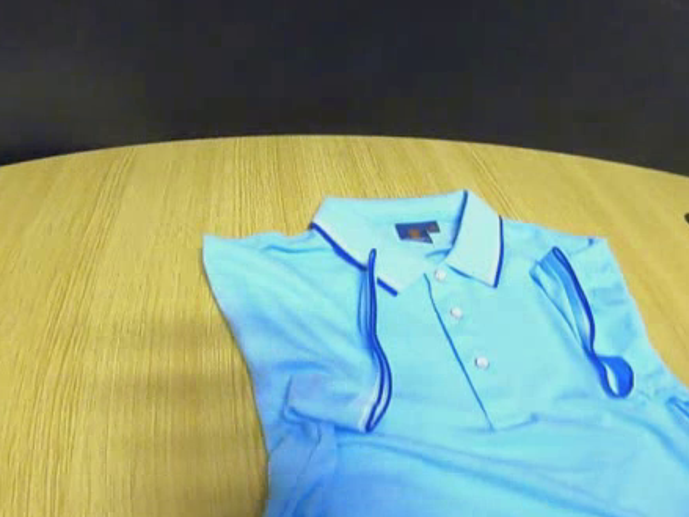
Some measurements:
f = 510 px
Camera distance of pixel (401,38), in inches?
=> approximately 18.3in
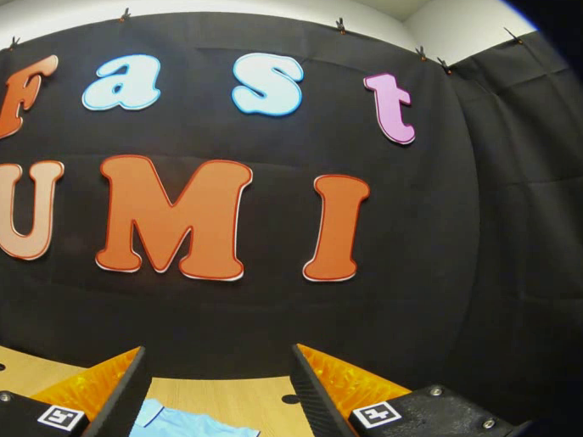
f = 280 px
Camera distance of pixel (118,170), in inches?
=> approximately 20.4in
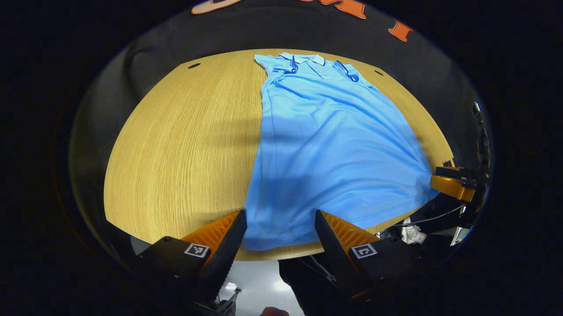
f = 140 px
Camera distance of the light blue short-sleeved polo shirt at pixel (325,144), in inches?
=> approximately 7.5in
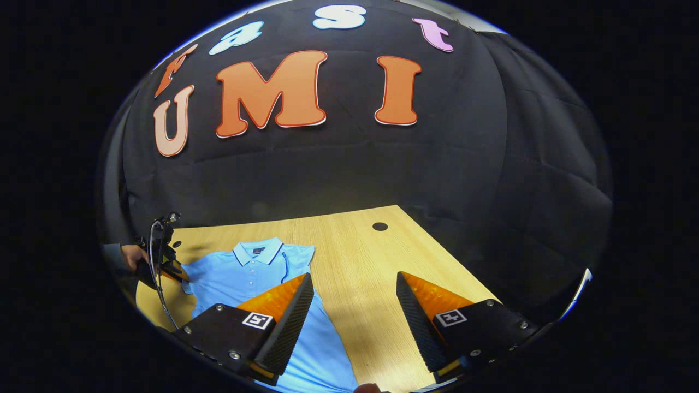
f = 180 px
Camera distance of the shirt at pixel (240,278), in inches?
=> approximately 13.3in
